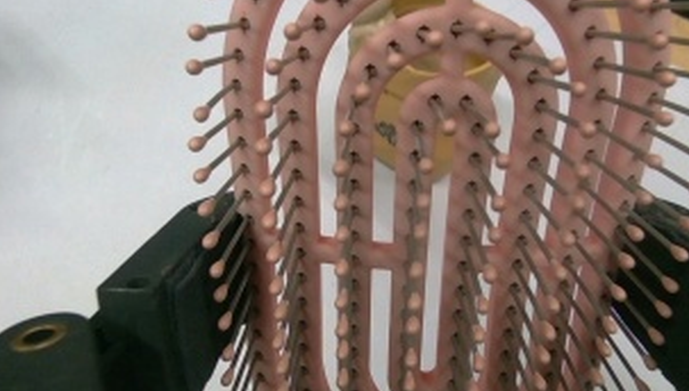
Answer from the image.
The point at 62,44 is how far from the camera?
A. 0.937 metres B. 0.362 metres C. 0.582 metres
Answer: B.
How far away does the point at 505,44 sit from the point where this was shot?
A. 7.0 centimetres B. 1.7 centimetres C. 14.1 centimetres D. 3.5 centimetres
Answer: A.
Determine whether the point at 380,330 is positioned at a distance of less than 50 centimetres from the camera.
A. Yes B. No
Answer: A.
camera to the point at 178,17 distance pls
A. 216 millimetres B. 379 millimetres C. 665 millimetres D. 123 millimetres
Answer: B.
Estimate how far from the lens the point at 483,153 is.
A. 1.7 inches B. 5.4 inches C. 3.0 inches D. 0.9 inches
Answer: C.
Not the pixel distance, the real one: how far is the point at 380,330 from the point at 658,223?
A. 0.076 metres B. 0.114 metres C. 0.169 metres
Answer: C.
